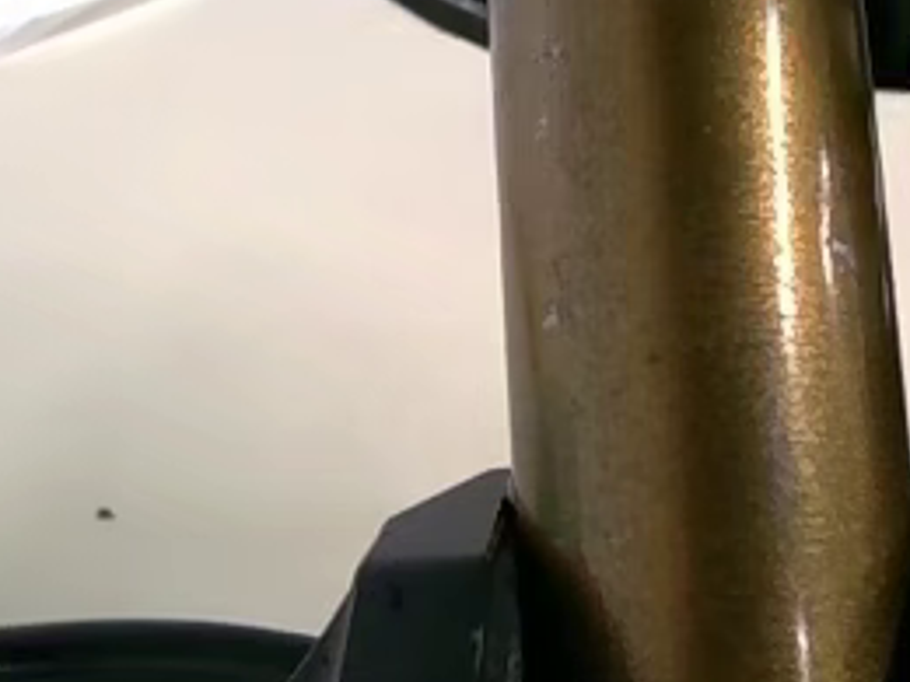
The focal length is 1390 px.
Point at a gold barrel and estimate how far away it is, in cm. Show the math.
Location: (705, 386)
Opposite edges: (519, 497), (907, 478)
Size in pixels = √((907 - 519)² + (497 - 478)²) = 388 px
Actual size ≈ 2.2 cm
Depth = focal length × actual size / size in pixels = 1390 × 2.2 / 388 = 7.9 cm
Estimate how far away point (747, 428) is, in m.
0.07
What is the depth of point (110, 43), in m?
0.53
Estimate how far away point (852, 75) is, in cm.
8.6
